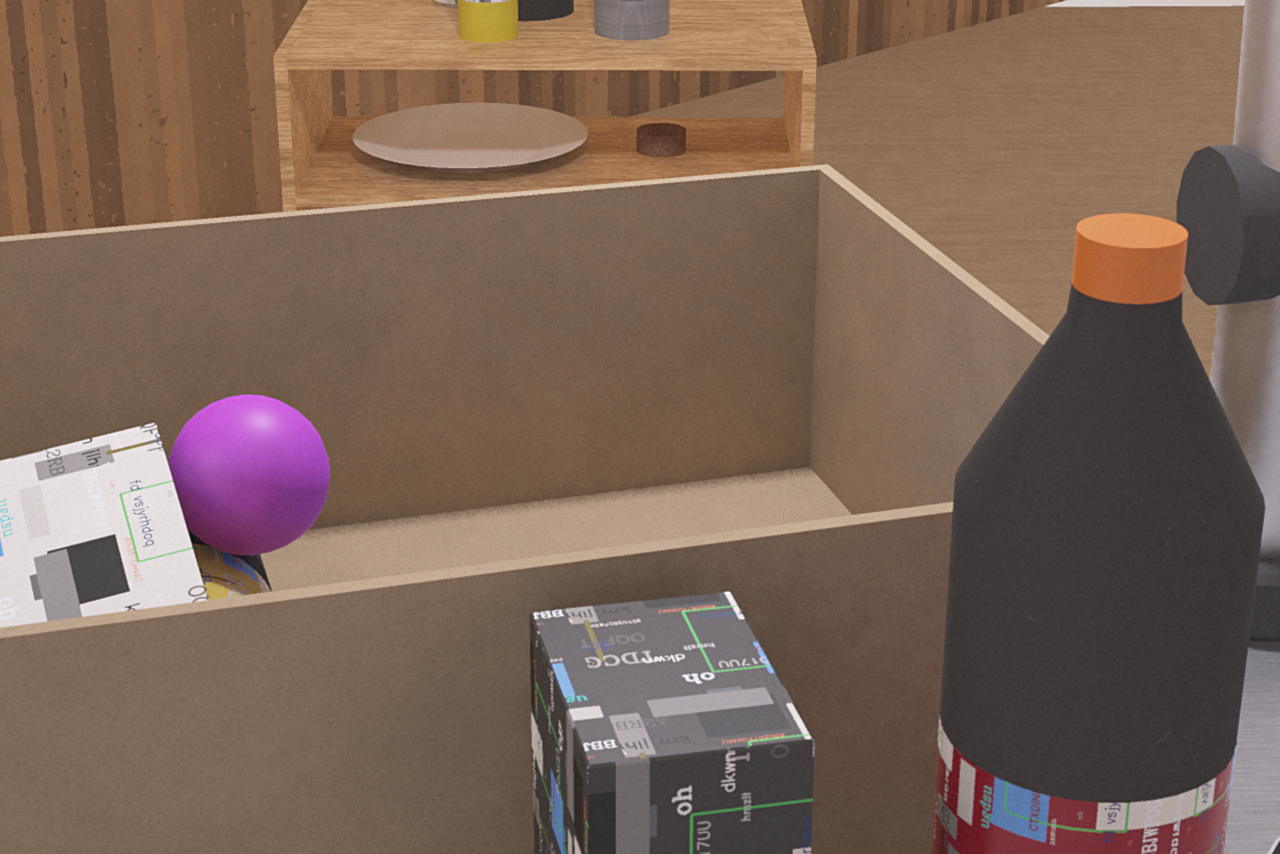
I want to know how far the surface at (x=924, y=726) is from the camera. Use millimeters. Number only. 815
Compute the depth of the bottle at (x=1100, y=581) in camera coordinates. Use millimeters. Number only. 615
camera to the ball at (x=249, y=474) distance pls
Use millimeters. Number only. 908
From the camera, how far is the surface at (x=1128, y=389) (millimeters)? Number only. 614
dist the bottle at (x=1100, y=581) to the ball at (x=249, y=474) (millimeters)? Number only. 408
Are the camera and the surface at (x=1083, y=355) separated by more than 300 millimetres? Reply YES or NO. YES
Which is farther from the spot the photo was taken from, the surface at (x=343, y=448) or the surface at (x=933, y=154)? surface at (x=933, y=154)
Now find how far the surface at (x=30, y=107) is from the surface at (x=924, y=726). Use millimeters. Number only. 3095
